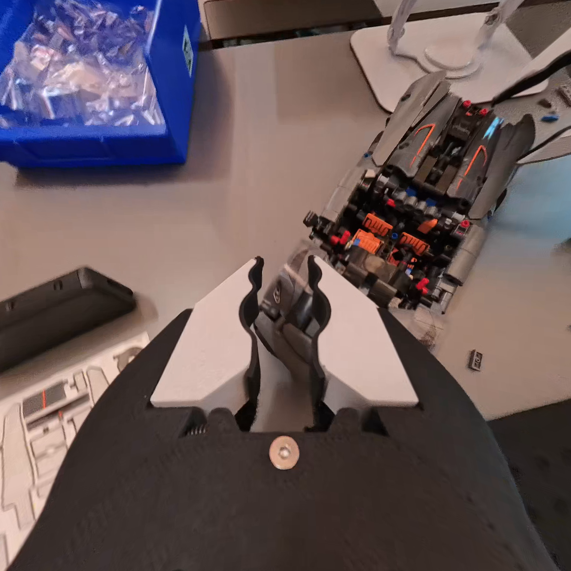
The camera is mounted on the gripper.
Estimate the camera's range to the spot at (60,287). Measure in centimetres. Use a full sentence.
The distance from the camera to the spot at (60,287) comes out to 16.3 centimeters.
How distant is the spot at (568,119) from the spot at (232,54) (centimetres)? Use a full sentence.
Taking depth into account, the spot at (232,54) and the spot at (568,119) are 43.2 centimeters apart.
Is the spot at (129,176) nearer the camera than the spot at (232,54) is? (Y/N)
Y
